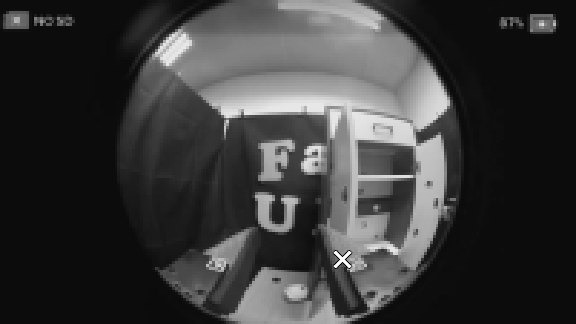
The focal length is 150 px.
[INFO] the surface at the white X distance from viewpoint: 0.065 meters
